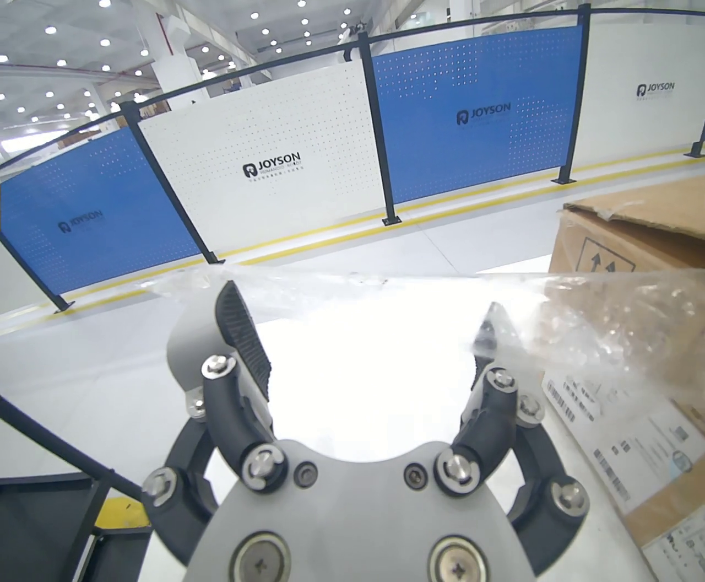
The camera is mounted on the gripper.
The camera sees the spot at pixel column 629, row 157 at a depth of 203cm.
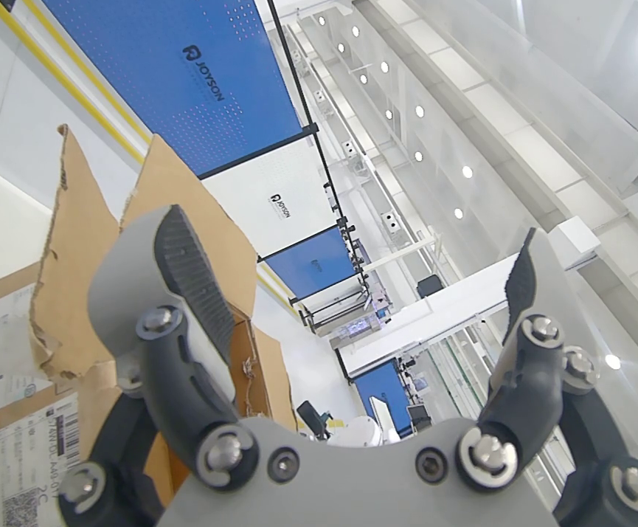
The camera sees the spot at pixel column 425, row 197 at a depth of 941cm.
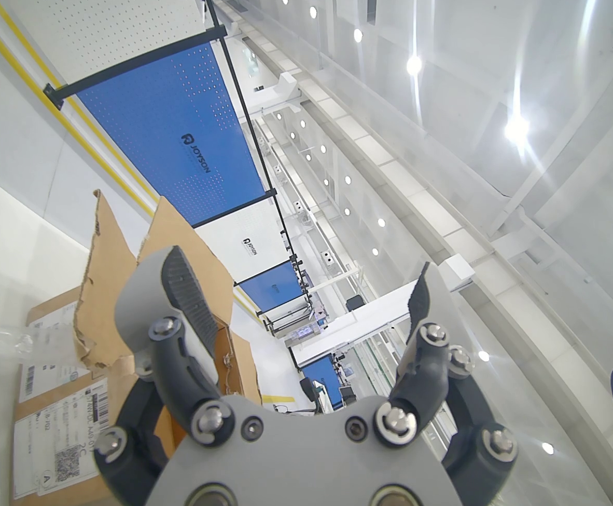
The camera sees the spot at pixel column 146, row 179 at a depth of 215cm.
